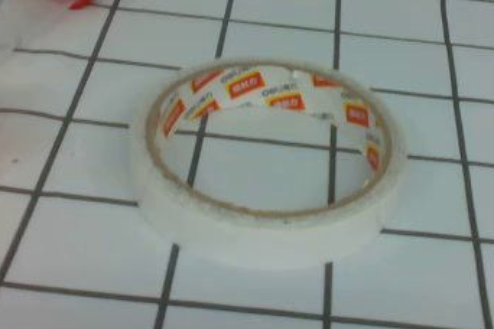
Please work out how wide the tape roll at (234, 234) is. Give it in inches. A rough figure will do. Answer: 4 in
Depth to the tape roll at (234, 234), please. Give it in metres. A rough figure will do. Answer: 0.28 m
